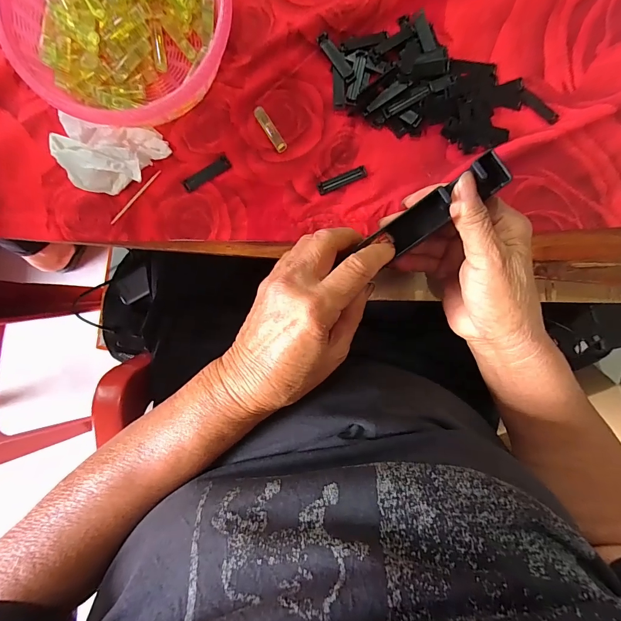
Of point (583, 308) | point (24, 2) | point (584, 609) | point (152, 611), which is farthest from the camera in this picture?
point (583, 308)

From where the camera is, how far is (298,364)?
8.33 inches

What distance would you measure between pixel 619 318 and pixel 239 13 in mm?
784

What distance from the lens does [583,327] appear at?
62.2 centimetres

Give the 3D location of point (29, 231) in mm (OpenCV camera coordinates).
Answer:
(-249, -70, 294)

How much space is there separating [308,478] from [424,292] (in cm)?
20.7

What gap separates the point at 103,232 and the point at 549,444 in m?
0.407

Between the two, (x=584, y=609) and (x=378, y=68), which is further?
(x=378, y=68)

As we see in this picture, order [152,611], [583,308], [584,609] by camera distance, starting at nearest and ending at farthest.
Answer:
[584,609], [152,611], [583,308]

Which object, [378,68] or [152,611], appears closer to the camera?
[152,611]

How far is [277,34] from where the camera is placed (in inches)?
11.38

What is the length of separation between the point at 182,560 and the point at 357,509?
0.095 m

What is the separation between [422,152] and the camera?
0.992 feet

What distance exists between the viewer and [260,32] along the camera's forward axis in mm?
290

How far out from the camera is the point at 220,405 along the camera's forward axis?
0.218 meters

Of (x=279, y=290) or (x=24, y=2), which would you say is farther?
(x=24, y=2)

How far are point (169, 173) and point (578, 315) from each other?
28.29 inches

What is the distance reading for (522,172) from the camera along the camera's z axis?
0.298m

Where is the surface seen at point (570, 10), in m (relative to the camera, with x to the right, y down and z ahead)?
(0.231, -0.267, 0.295)

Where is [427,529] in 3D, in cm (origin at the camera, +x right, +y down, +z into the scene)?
(6.0, 11.2, 16.9)

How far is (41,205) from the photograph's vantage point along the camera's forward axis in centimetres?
29.3

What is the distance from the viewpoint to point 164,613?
0.523 ft

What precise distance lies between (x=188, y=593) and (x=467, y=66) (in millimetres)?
427
